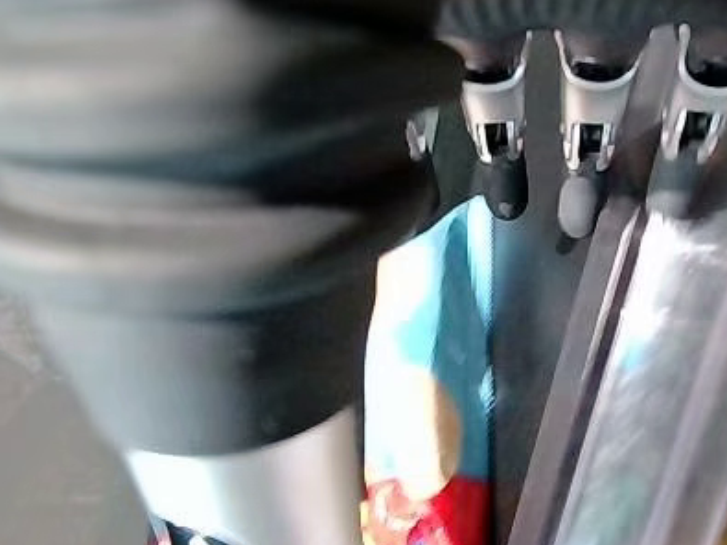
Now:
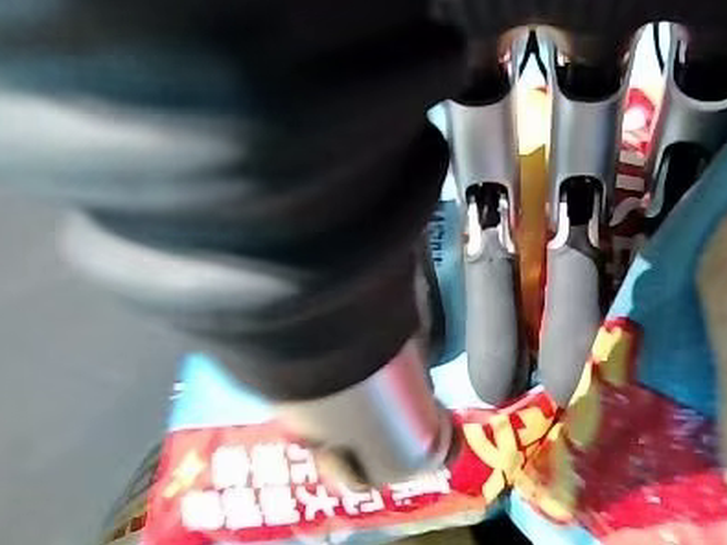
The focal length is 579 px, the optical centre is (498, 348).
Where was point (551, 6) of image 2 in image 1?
on the gripper
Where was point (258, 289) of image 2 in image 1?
moved
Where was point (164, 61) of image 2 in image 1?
on the gripper
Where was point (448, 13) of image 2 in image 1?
on the gripper
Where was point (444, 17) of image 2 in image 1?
on the gripper
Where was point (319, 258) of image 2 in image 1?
on the gripper
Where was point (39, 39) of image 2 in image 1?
on the gripper
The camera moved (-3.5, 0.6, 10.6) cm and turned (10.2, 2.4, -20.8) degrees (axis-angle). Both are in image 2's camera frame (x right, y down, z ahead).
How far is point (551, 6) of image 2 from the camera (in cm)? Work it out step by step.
Match in image 1: it moves with the camera, so can't triangulate
Depth by eye ≈ 7.2 cm
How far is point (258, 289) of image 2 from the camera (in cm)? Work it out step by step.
Match in image 1: it moved, so can't triangulate
Depth by eye ≈ 6.1 cm
